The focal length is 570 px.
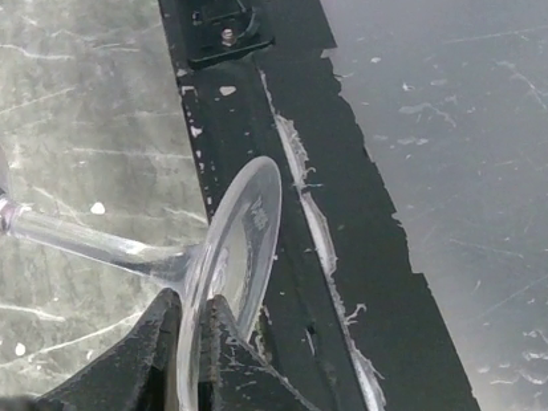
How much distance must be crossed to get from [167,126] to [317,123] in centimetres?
10.8

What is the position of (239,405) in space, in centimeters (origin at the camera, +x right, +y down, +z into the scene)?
(-0.5, 2.8, 7.8)

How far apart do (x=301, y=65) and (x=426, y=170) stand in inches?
4.82

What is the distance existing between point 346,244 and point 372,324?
0.171 feet

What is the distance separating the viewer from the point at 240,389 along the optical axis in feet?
0.278

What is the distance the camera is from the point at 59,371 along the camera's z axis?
0.330 meters

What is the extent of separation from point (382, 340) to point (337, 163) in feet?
0.398

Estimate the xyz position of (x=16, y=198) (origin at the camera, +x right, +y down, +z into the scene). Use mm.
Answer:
(-185, -5, 396)

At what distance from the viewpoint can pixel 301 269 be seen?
35.3 centimetres

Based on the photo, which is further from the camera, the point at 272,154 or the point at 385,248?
the point at 272,154

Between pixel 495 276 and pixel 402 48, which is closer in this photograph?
pixel 495 276

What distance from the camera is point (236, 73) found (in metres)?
0.434

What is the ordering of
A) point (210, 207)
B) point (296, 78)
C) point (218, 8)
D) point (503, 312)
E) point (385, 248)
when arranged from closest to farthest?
point (503, 312) < point (385, 248) < point (210, 207) < point (296, 78) < point (218, 8)

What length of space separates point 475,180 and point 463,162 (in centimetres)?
1.5

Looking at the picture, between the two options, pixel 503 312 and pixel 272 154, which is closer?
pixel 503 312

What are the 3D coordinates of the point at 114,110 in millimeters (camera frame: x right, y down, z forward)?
(-121, -72, 429)

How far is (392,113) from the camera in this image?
0.405 meters

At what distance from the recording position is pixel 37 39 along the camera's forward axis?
47.6 centimetres

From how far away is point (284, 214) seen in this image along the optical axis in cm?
37.4

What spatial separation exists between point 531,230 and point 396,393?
13.0 centimetres

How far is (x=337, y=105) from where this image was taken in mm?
411

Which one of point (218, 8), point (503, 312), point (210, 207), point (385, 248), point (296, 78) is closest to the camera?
point (503, 312)

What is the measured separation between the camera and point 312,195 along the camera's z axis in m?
0.375
